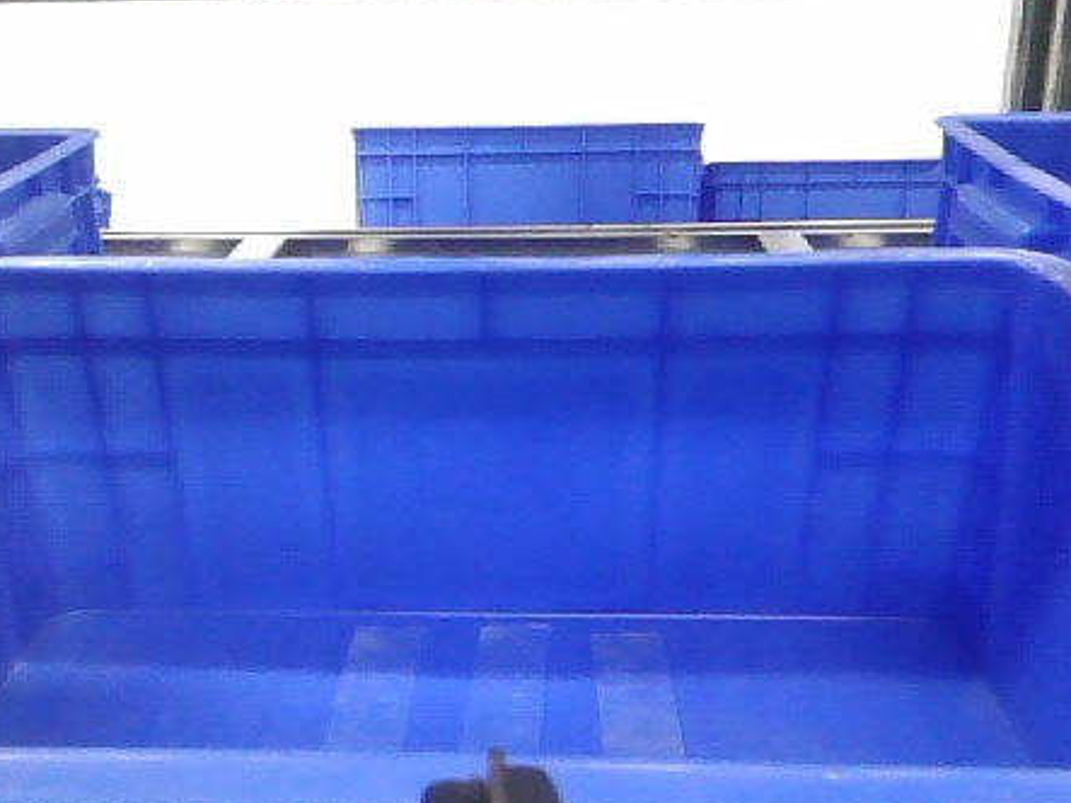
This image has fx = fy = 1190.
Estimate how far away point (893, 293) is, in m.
0.453
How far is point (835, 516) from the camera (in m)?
0.497
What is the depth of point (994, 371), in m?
0.461
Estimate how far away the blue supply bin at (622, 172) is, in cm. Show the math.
Actual span ≈ 41.2 cm
Opposite edges: (359, 178), (700, 172)
Apparent span = √((700 − 359)² + (178 − 172)²) = 341 px
Depth = focal length × actual span ÷ apparent span = 1190 × 41.2 ÷ 341 = 143.8 cm
